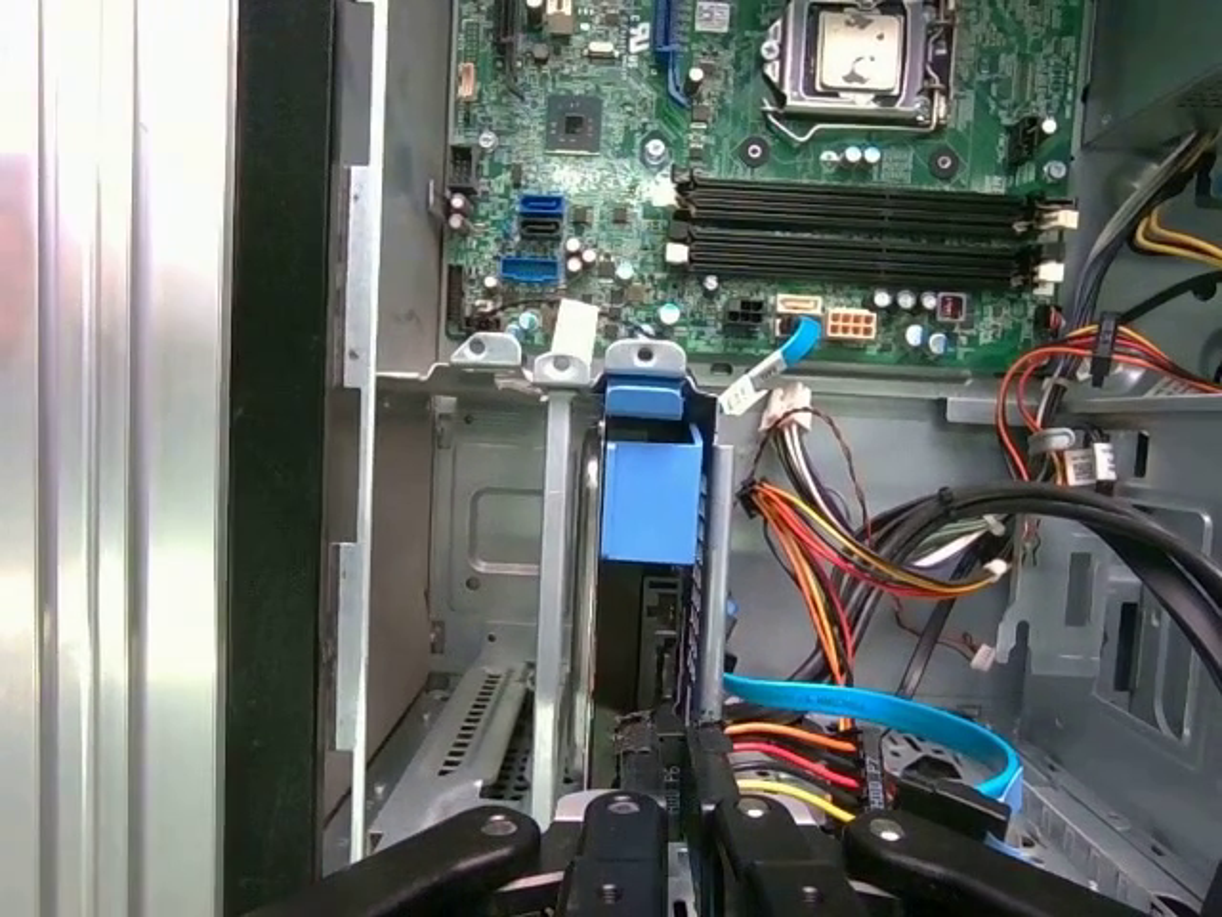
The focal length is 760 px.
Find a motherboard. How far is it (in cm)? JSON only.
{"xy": [711, 170], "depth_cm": 29.7}
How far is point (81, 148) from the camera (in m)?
0.316
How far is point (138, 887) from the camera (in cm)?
33.9
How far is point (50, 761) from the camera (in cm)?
33.6
